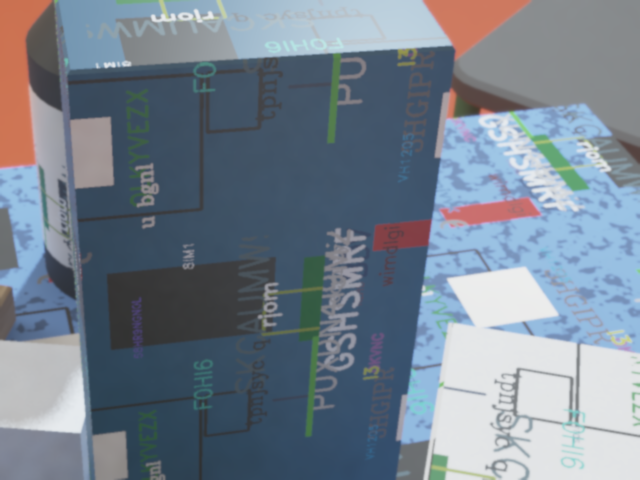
What's the depth to pixel <215, 173>? Answer: approx. 11.1 inches
How far back from the lens is pixel <540, 347>? Answer: approx. 8.1 inches
Which has the larger depth value, pixel <251, 180> or pixel <294, 409>? Answer: pixel <294, 409>
how far between pixel <215, 173> and pixel <316, 474> Answer: approx. 4.3 inches
How far back from the lens is pixel <469, 447>? Answer: approx. 7.4 inches
Depth of pixel <316, 474> from the viewer? Answer: approx. 13.9 inches
